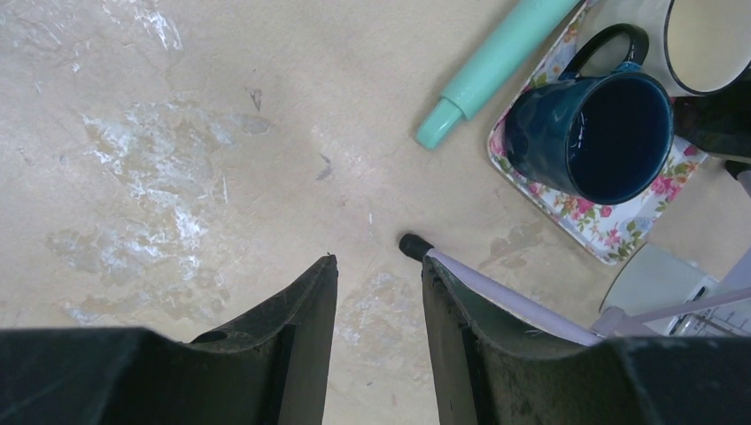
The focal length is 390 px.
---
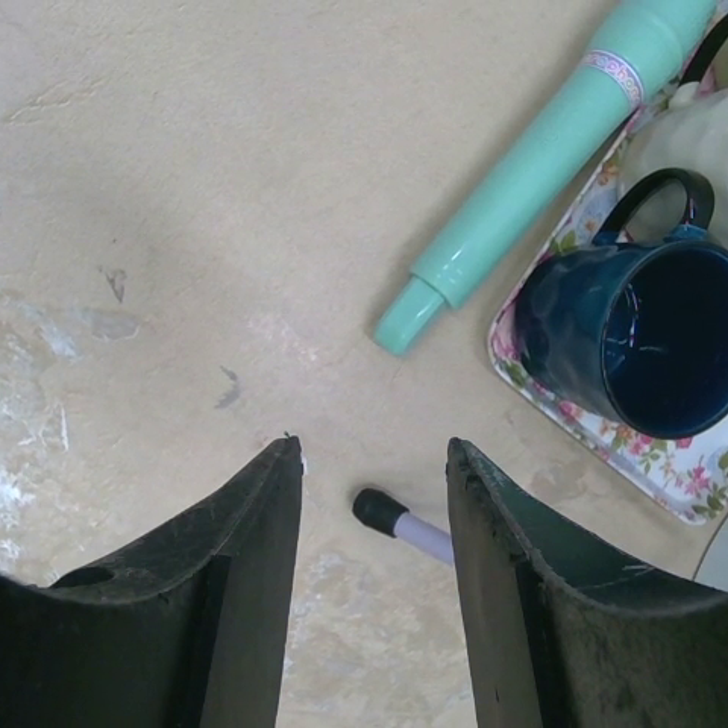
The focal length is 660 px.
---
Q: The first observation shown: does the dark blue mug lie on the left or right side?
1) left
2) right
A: 2
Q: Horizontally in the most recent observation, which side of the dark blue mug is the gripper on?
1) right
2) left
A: 2
